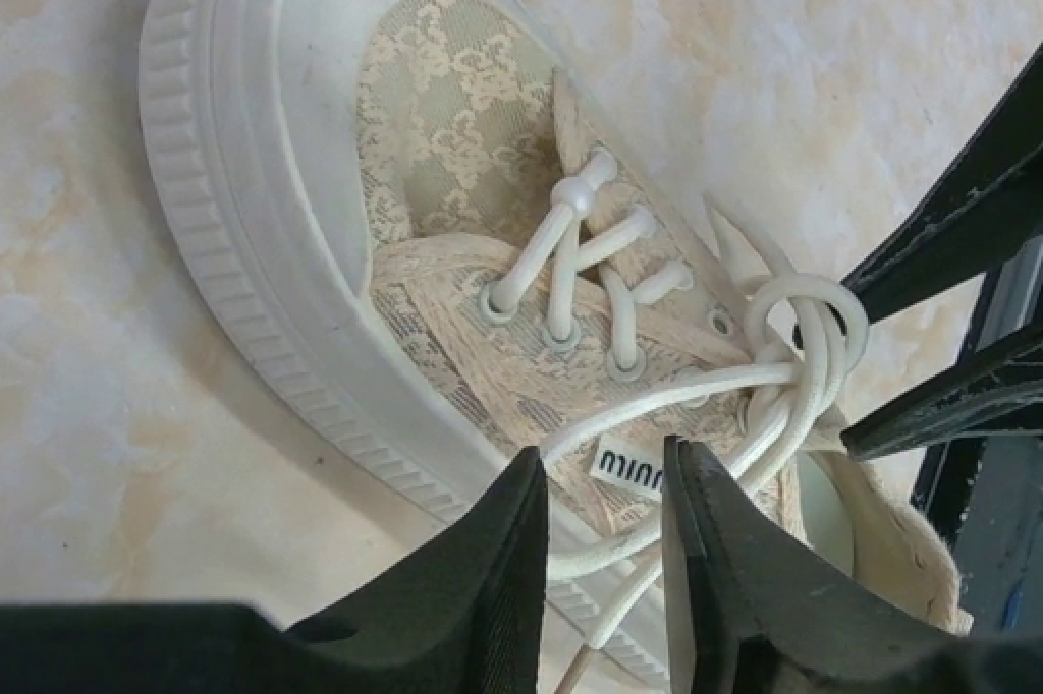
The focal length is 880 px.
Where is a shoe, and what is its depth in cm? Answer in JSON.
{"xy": [465, 287], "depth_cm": 18.1}
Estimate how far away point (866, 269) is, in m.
0.21
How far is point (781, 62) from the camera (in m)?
0.35
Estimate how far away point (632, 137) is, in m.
0.29
